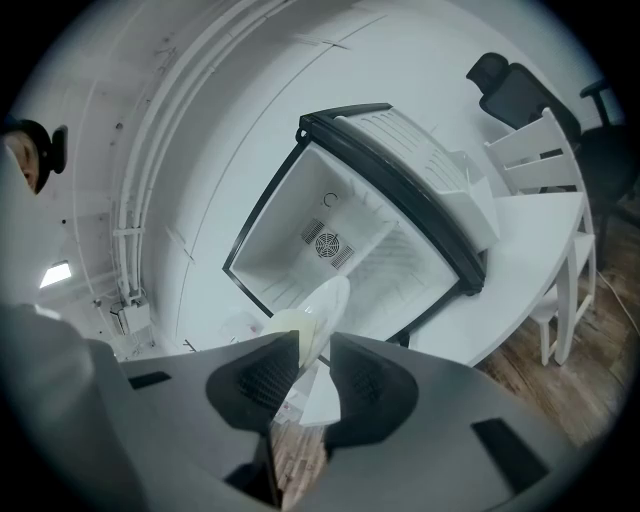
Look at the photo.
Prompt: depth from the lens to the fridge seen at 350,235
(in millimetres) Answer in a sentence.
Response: The fridge seen at 350,235 appears at a camera distance of 482 mm.

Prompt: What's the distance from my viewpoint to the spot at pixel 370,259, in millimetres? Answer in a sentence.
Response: From the lens, the spot at pixel 370,259 is about 482 mm away.

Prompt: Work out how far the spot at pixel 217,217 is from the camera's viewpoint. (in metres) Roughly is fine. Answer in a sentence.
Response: The distance from the camera to the spot at pixel 217,217 is 1.18 m.

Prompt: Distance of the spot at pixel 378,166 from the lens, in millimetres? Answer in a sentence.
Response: From where the picture was taken, the spot at pixel 378,166 is about 209 mm away.

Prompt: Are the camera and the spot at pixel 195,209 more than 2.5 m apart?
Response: nope

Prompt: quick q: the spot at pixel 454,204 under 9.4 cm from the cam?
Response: nope

